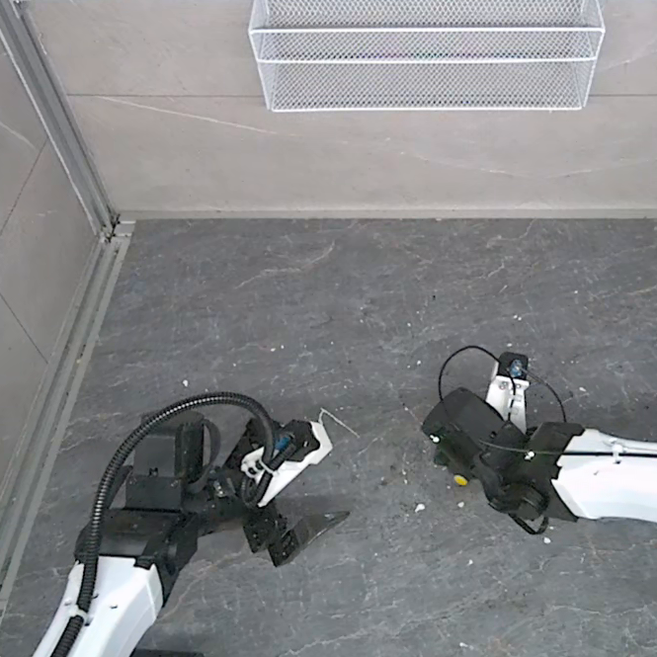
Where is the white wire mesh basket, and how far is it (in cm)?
(309, 56), 95.9 cm
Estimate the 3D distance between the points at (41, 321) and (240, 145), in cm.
40.4
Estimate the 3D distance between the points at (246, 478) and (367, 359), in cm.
38.0
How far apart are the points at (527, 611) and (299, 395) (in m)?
0.408
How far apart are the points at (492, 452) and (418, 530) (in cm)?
25.7
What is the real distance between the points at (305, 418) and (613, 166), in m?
0.644
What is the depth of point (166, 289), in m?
1.141
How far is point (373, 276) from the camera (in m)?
1.155
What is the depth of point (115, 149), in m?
1.168
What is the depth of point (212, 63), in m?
1.040
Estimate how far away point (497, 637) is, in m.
0.809
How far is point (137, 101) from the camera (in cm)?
109.8
